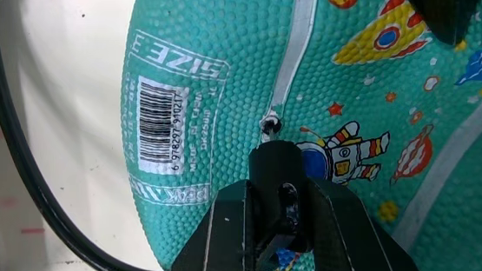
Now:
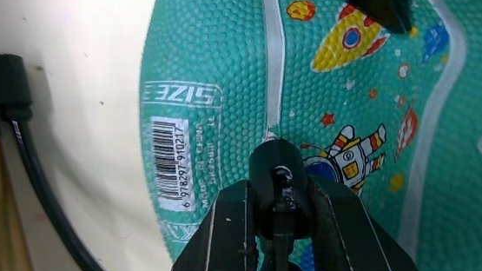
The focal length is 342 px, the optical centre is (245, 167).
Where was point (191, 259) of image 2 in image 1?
on the gripper
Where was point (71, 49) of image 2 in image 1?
out of view
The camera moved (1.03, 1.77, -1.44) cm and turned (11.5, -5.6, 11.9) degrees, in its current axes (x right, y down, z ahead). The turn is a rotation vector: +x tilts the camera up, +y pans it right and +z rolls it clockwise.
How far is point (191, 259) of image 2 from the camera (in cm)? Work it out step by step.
In image 1: it moves with the camera, so can't triangulate
Depth ~ 6.8 cm
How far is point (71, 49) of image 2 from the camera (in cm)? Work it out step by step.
In image 1: out of view, so can't triangulate
Depth ~ 18.8 cm
